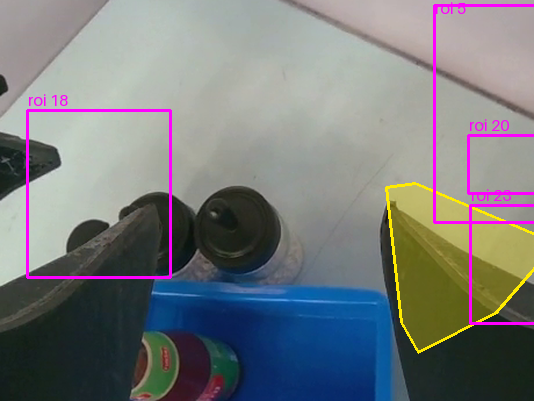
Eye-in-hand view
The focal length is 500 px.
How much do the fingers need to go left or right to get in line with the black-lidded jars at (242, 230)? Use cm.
left: 2.1
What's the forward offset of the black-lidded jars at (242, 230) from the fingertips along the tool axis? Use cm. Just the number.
11.0
